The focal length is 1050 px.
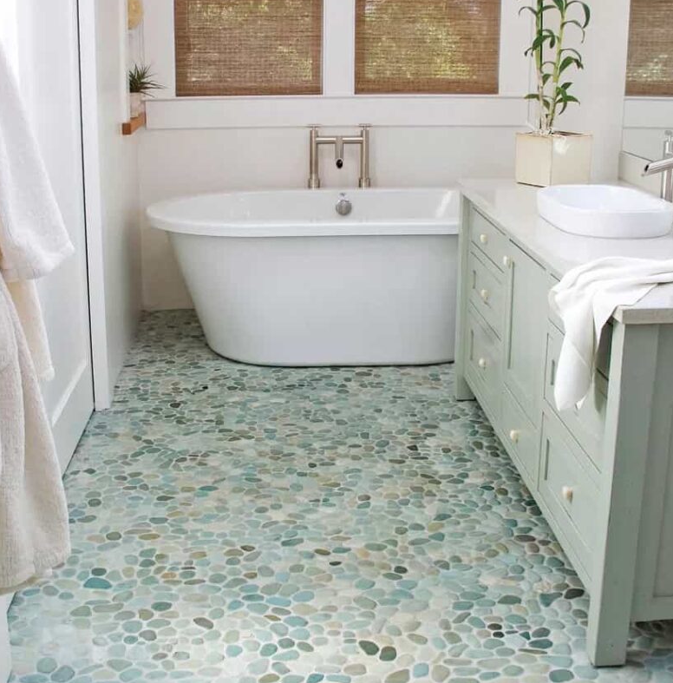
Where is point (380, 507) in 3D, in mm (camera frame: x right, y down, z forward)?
(124, 471, 2999)

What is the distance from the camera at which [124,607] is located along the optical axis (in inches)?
97.2

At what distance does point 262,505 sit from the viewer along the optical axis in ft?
9.87

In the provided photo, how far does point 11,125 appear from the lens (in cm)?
171

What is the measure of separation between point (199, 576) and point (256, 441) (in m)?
0.90

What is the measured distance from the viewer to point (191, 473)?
3.21 m

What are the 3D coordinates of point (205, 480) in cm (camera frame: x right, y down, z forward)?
(-39, 42, 317)

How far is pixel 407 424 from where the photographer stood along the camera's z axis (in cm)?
363

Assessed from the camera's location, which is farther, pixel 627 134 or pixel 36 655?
pixel 627 134

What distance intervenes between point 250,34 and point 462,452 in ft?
7.97

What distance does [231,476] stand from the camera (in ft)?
10.5

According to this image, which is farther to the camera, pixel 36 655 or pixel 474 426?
pixel 474 426

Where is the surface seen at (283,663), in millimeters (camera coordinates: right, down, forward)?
(-114, 685, 2254)

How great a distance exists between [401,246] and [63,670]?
2.31 metres

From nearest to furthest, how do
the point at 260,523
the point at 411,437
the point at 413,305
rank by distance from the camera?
the point at 260,523 → the point at 411,437 → the point at 413,305

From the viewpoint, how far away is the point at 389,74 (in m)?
4.91

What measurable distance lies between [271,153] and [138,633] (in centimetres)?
305

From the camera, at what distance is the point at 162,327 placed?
4.81 metres

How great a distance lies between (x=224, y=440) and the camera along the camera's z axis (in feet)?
11.4

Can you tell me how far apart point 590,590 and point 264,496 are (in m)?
1.09

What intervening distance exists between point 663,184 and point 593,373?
1158mm

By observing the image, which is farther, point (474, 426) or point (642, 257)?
point (474, 426)

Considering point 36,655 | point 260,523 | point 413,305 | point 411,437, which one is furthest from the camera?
point 413,305
